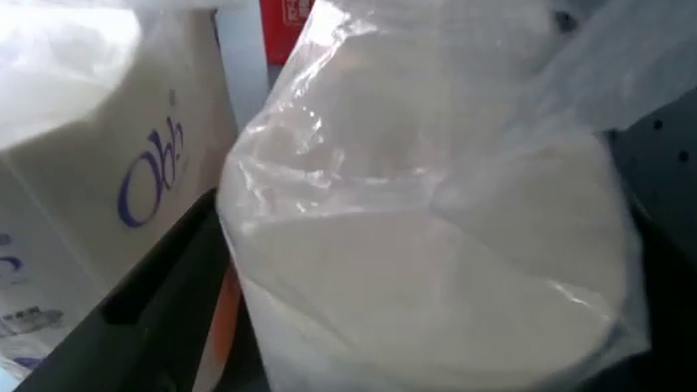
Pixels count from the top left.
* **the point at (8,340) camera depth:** 13.9 centimetres
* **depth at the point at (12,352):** 14.3 centimetres
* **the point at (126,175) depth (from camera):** 13.8 centimetres
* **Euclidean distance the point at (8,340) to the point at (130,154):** 6.9 centimetres
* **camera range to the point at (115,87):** 12.6 centimetres
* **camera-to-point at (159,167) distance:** 15.5 centimetres
